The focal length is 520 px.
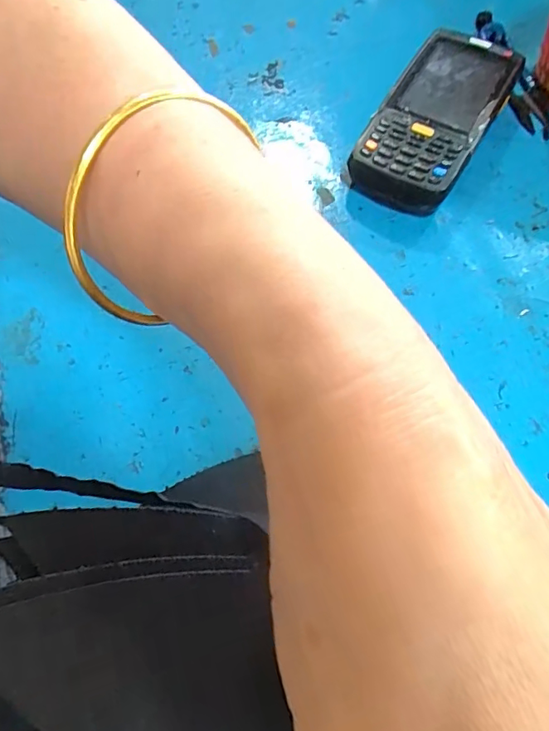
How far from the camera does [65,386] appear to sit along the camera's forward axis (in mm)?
282

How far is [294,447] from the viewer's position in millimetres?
86

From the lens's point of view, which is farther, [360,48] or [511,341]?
[360,48]

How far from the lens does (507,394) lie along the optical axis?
27.9 centimetres

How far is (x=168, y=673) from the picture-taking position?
13.4cm

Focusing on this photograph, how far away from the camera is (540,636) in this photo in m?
0.08

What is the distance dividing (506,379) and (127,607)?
0.748 feet

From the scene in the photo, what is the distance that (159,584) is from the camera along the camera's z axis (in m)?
0.14

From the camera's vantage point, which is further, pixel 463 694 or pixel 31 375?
pixel 31 375

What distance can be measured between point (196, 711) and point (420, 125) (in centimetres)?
33.0

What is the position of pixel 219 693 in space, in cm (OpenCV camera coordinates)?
(-1.4, 8.4, 13.2)

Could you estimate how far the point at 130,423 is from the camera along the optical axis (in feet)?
0.90

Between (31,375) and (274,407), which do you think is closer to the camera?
(274,407)

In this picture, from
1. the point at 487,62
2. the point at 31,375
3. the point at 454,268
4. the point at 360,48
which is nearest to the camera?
the point at 31,375

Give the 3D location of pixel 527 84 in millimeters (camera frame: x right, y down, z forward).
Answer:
(188, -209, 383)

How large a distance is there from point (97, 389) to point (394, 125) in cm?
24.6

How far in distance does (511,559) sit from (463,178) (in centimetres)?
31.9

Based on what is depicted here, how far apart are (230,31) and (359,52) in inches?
4.24

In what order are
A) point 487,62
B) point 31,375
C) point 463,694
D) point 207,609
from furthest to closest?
point 487,62 > point 31,375 > point 207,609 > point 463,694

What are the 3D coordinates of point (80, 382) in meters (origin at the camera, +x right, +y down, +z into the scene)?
(-0.106, 0.009, 0.283)

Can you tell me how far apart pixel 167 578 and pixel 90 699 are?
33mm

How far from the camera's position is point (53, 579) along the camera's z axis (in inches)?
5.57

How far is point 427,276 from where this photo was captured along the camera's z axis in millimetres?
312
